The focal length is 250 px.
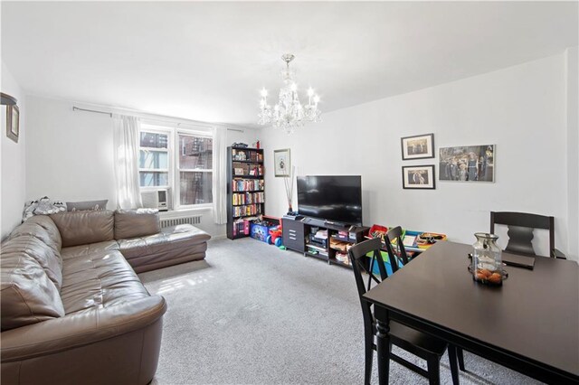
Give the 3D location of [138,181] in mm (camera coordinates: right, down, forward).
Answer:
(-2579, -194, 4203)

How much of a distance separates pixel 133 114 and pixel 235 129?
193 cm

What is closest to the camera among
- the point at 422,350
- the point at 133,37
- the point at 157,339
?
the point at 422,350

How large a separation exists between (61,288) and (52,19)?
6.87ft

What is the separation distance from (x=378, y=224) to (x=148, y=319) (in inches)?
124

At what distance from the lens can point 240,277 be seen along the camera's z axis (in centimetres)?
328

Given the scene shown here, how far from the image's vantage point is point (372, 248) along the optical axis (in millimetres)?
1710

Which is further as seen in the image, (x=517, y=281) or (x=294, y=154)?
(x=294, y=154)

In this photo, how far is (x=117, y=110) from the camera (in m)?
4.02

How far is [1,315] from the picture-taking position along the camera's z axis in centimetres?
116

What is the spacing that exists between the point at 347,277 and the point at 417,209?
132cm

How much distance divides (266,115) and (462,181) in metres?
2.43

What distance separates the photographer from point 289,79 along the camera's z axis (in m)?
2.53

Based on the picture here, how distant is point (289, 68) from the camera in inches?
99.7

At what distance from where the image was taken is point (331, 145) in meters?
4.27

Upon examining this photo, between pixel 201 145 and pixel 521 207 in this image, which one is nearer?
pixel 521 207

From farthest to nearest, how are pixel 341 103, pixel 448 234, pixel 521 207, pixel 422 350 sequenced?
pixel 341 103
pixel 448 234
pixel 521 207
pixel 422 350

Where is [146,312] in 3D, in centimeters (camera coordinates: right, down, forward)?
(-83, 70, 143)

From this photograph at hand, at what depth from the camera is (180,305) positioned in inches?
101

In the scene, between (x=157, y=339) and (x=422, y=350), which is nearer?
(x=422, y=350)

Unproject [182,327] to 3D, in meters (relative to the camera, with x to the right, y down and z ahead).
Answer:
(-0.96, 1.21, 2.20)

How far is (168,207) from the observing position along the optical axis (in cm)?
480

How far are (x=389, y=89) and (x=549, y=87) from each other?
1518mm
